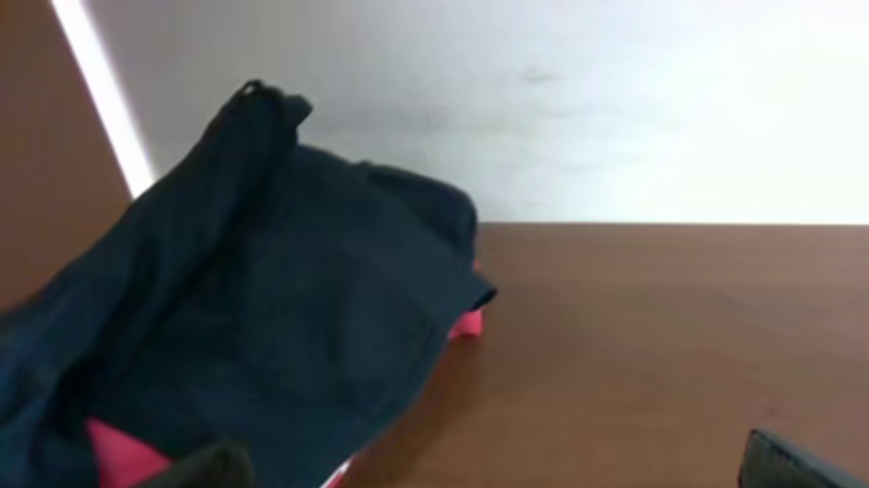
Input: If I want the jaws centered on the red shirt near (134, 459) vertically in the wrist view, how far up or down do I go in inches?
Output: 4.7 inches down
Input: to reach the red shirt do the jaws go right? Return a boolean.
Output: false
Input: The clothes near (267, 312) sit on which side of the fingers, left or right?
Output: left
Input: how far do the fingers have to go forward to get to the red shirt
(Unit: inches)
Output: 4.5 inches
Input: Forward distance along the gripper's axis, fingertips to the clothes in inches?
Output: 8.0 inches
